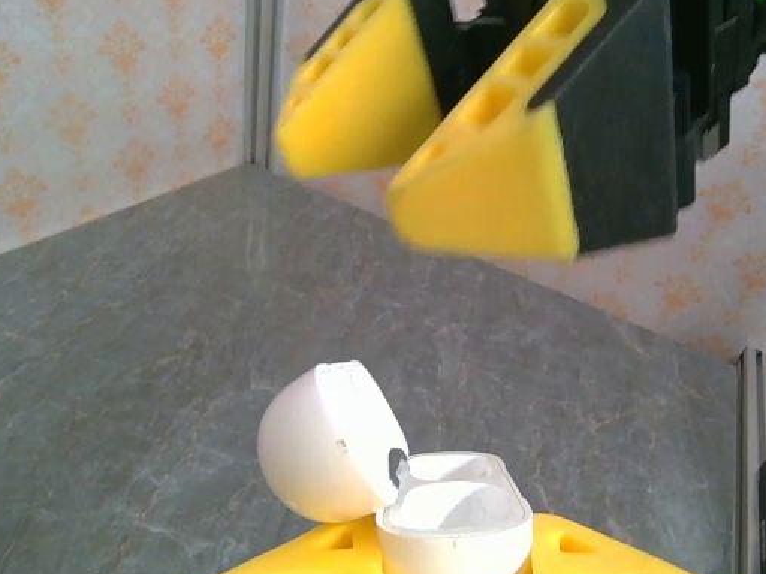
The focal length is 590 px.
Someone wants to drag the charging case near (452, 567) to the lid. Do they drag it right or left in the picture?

left

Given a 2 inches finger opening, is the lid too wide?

no

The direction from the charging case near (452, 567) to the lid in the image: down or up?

up

